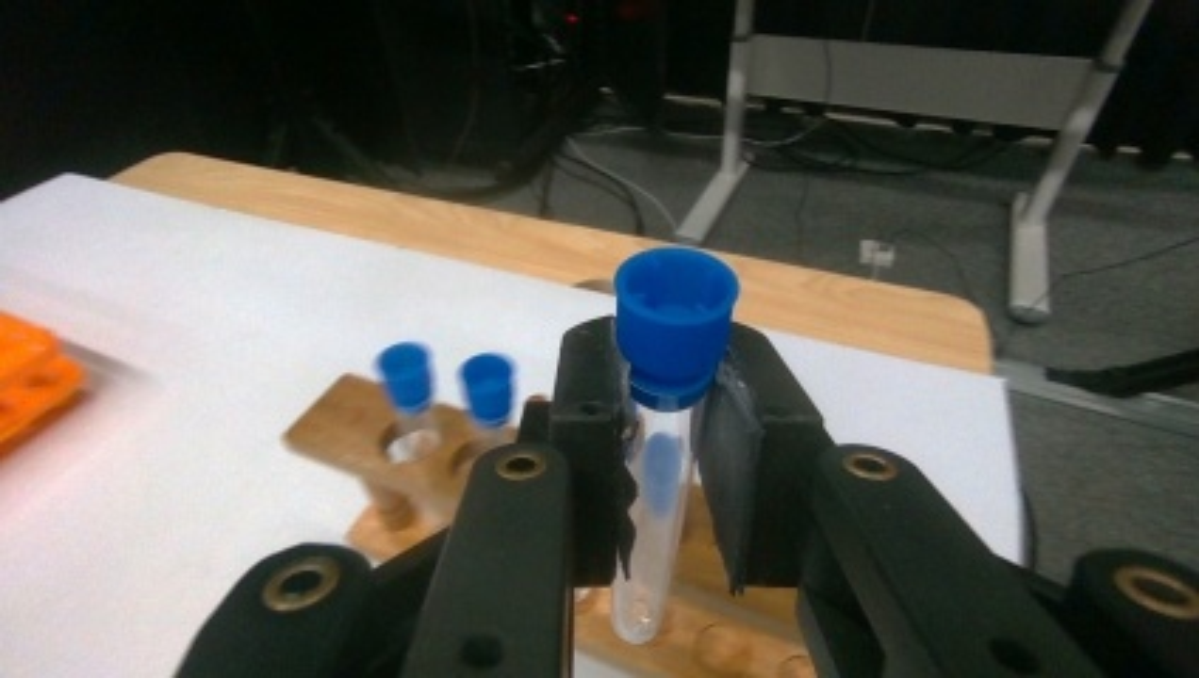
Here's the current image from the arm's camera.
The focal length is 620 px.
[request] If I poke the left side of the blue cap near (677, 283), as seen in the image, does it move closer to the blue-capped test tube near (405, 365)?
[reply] no
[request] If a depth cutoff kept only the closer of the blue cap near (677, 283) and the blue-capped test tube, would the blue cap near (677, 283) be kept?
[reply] yes
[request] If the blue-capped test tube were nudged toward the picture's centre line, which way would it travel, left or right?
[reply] right
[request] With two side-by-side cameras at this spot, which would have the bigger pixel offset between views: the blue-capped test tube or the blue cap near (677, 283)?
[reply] the blue cap
